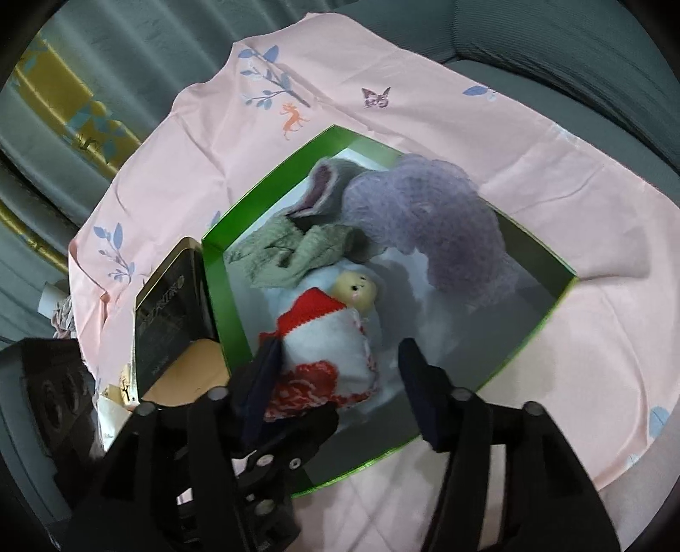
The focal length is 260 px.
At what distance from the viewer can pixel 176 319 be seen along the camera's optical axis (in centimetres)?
18.7

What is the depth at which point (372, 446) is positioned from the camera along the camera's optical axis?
0.162 metres

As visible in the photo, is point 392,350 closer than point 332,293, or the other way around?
point 332,293

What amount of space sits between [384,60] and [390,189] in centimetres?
43.3

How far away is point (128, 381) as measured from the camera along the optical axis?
0.312m

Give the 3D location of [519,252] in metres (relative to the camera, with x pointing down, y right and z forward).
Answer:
(-0.015, 0.110, 0.133)

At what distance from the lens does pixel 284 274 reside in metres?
0.149

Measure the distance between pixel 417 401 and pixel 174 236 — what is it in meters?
0.566

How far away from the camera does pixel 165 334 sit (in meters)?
0.185

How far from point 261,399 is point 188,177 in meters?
0.550

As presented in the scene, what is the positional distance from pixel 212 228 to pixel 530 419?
30.8 centimetres

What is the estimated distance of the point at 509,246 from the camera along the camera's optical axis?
0.461 ft

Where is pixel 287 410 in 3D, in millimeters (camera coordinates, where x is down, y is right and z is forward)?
(62, -25, 109)

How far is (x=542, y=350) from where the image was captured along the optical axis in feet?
0.482

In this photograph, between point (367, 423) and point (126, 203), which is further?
point (126, 203)

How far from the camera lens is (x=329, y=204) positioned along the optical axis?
16.6 cm

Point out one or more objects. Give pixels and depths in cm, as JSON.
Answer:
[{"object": "tin", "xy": [170, 323], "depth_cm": 18.8}, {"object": "pink printed sheet", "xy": [552, 178], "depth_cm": 20.4}, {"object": "cloth", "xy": [327, 361], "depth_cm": 11.0}]

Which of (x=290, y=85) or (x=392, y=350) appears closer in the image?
(x=392, y=350)
